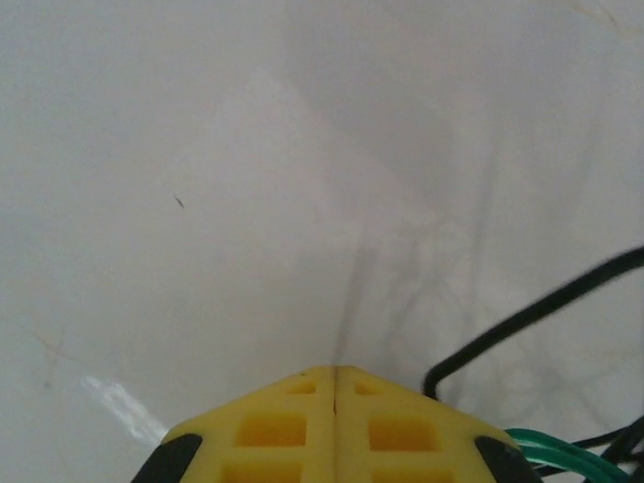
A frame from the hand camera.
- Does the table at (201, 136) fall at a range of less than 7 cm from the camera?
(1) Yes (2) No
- (2) No
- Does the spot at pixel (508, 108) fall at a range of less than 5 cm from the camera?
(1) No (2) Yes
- (1) No
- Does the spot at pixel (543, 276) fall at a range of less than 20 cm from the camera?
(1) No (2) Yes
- (2) Yes
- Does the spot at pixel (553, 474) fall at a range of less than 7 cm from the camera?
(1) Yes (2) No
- (2) No
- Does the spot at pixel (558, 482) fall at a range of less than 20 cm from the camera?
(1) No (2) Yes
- (2) Yes
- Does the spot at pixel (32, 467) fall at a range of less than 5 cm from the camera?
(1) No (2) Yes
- (1) No
